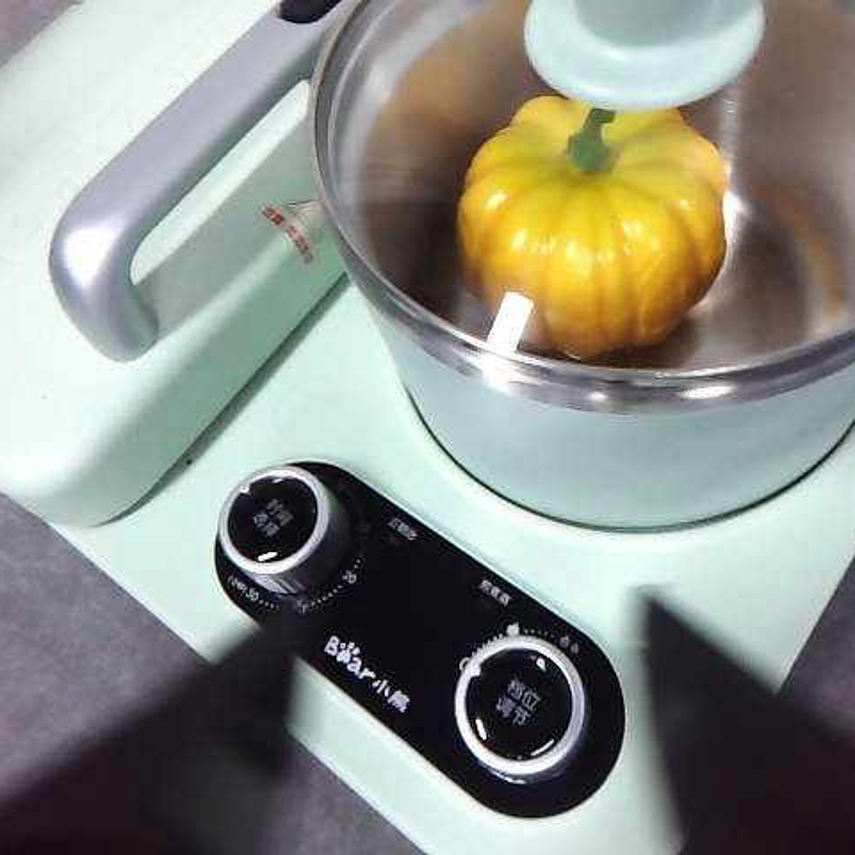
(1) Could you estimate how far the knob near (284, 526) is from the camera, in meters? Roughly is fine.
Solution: Somewhere near 0.23 meters.
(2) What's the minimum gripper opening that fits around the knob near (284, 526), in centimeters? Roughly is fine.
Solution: Maybe 3 centimeters.
